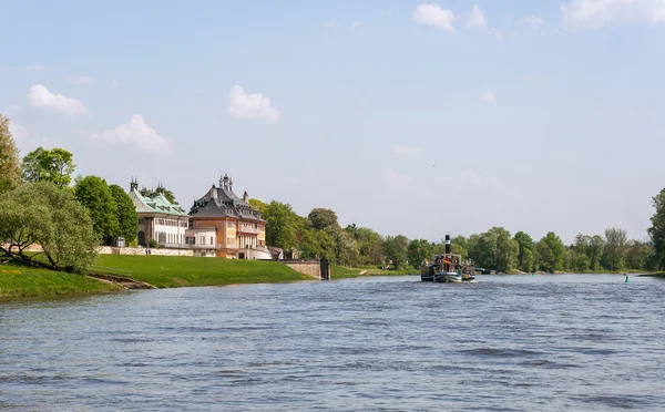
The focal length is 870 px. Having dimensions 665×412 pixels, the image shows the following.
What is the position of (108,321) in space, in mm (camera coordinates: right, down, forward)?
(-11632, 6002, 45219)

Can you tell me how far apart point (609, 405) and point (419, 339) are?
16.1m

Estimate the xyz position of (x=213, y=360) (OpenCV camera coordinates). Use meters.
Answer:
(-4.14, 5.37, 30.30)

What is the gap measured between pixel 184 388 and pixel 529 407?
9.44 metres

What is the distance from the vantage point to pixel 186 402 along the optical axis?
22234mm

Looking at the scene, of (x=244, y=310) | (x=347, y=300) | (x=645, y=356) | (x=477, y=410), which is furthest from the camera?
(x=347, y=300)

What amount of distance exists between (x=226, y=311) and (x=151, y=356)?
24.3 m

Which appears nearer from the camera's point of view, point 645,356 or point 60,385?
point 60,385

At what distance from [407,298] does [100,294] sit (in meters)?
26.5

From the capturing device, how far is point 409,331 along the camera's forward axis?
136 ft

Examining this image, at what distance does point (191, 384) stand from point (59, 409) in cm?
457

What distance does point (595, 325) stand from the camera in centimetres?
4522

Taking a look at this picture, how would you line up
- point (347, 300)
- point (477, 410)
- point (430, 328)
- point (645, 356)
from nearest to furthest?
point (477, 410)
point (645, 356)
point (430, 328)
point (347, 300)

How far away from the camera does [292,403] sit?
22.0 metres

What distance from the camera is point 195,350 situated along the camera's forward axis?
109ft

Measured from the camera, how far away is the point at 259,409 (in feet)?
70.0

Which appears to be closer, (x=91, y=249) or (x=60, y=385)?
(x=60, y=385)

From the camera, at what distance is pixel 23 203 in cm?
7806

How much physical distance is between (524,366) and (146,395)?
41.7 ft

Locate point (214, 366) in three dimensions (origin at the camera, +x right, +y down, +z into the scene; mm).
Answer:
(-3913, 5309, 28922)

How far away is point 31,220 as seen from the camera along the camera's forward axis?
74.1 meters

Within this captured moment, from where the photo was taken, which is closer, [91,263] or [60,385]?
[60,385]

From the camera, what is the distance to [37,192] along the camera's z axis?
79.9 m
